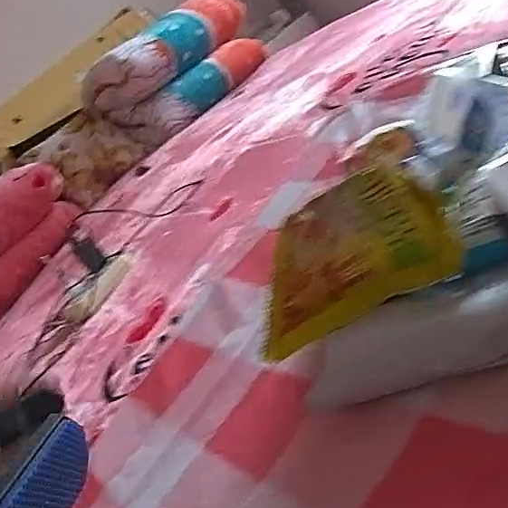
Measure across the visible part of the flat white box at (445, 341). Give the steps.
Real size ≈ 3.7 cm
Edge pixels: (431, 288), (455, 376)
Apparent size = √((455 − 431)² + (376 − 288)²) = 91 px
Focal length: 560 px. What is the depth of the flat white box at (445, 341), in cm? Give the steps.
Depth = focal length × real size / apparent size = 560 × 3.7 / 91 = 22.8 cm
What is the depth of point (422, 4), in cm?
134.6
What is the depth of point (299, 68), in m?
1.614
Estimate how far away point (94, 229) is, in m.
1.548
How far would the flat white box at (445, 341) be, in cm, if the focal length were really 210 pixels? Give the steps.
Depth = focal length × real size / apparent size = 210 × 3.7 / 91 = 8.5 cm
